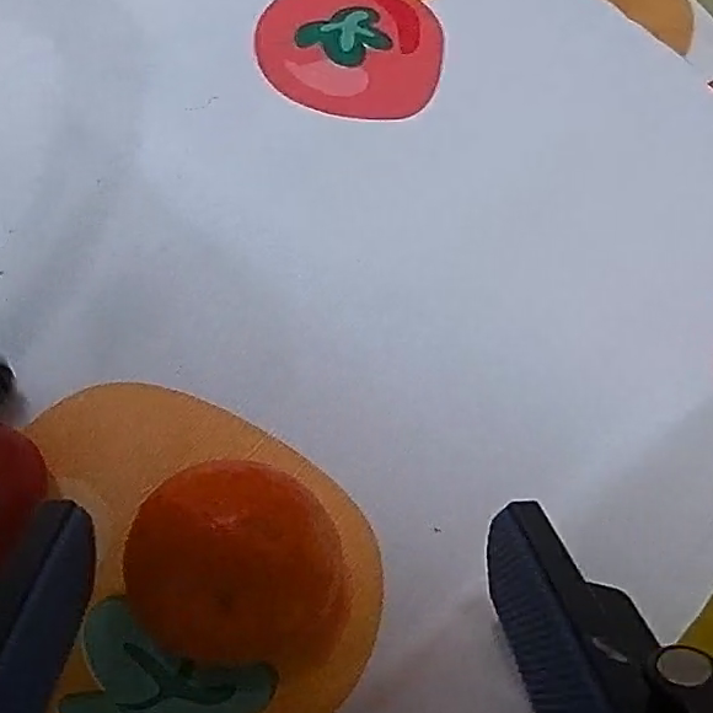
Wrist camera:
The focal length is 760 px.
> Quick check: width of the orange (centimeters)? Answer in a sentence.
A gripper closing on the orange needs an opening of about 4.1 cm.
